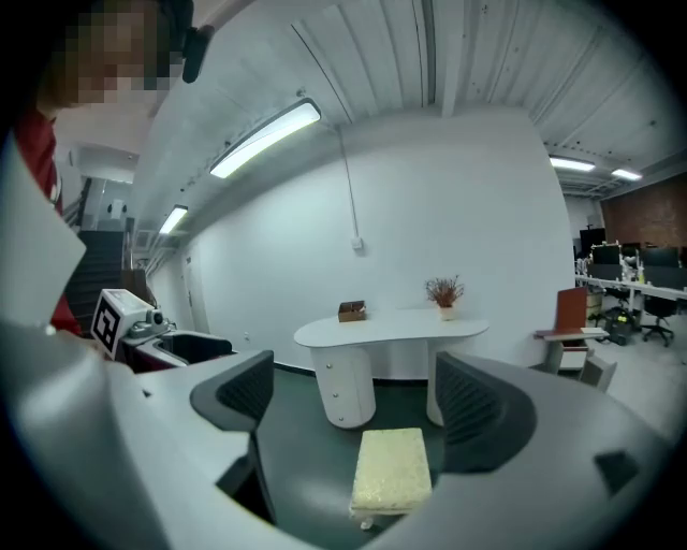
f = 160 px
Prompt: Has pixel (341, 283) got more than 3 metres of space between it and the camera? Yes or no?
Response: No.

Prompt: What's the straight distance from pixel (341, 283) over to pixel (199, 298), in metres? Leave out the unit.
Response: 3.068

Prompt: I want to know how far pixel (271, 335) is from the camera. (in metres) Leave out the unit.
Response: 1.781

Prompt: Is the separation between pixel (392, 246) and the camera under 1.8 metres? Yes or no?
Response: Yes.

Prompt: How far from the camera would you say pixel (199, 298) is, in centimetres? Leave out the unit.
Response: 247.9

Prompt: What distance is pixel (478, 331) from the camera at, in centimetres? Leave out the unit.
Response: 63.2

